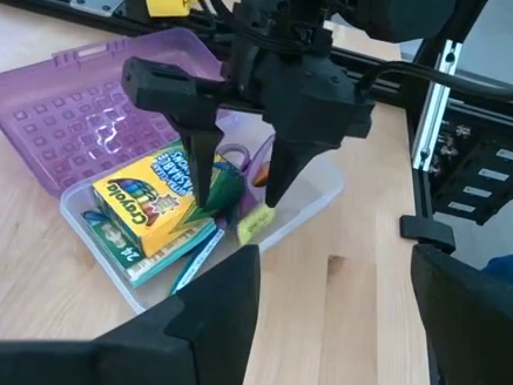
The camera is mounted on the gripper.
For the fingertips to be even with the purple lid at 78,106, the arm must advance 27.4 centimetres.
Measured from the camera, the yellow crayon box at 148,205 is 28.8 centimetres away.
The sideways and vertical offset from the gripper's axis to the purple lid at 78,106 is 22.9 centimetres to the left and 1.4 centimetres up.
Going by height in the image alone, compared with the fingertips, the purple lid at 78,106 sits higher.
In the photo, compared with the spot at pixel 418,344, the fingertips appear higher.
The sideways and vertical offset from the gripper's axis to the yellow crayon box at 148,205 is 12.9 centimetres to the left and 4.9 centimetres down.
